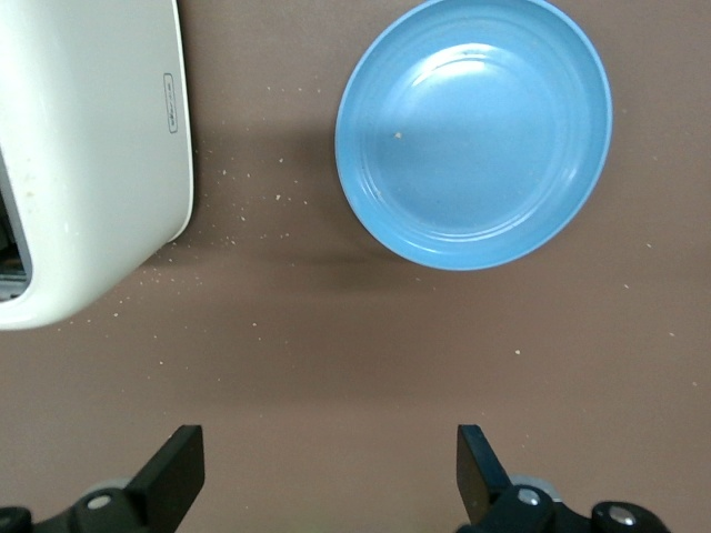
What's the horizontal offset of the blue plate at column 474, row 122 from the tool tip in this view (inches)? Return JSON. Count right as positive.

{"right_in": 3.8}

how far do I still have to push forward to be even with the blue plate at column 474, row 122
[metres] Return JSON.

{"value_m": 0.175}

